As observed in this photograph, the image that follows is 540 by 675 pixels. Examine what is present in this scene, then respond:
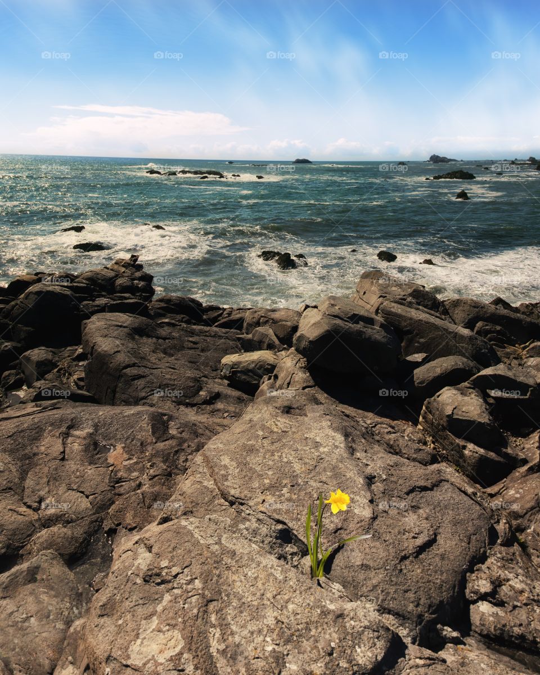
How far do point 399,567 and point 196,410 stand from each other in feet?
15.8

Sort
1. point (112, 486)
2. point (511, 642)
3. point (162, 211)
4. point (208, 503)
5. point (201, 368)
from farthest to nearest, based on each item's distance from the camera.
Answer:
point (162, 211) → point (201, 368) → point (112, 486) → point (208, 503) → point (511, 642)

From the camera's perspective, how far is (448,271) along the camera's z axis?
21188 mm

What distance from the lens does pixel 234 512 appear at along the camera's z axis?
3918 mm

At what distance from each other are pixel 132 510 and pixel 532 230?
35.9m

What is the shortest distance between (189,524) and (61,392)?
562 centimetres

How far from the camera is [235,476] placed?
4.41 metres

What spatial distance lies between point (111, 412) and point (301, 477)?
3078 millimetres

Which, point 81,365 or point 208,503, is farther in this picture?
point 81,365

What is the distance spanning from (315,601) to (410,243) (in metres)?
27.4

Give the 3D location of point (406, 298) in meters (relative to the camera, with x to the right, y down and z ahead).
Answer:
(3.90, -1.11, 11.61)

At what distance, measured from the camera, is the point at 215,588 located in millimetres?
3068

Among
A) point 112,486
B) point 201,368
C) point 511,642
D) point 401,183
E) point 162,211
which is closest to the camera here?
point 511,642

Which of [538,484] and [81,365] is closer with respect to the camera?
[538,484]

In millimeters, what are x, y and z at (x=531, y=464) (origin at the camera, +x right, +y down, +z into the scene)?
(3690, 1791, 5762)

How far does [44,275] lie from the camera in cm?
1603

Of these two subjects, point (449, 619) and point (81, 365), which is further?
point (81, 365)

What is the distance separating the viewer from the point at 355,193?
56.9 meters

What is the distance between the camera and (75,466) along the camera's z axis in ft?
16.6

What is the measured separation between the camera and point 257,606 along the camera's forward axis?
2.94m

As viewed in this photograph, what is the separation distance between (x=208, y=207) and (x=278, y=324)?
1397 inches

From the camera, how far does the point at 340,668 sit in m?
2.60

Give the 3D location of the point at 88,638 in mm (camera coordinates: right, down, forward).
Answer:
(-1291, 2144, 2904)
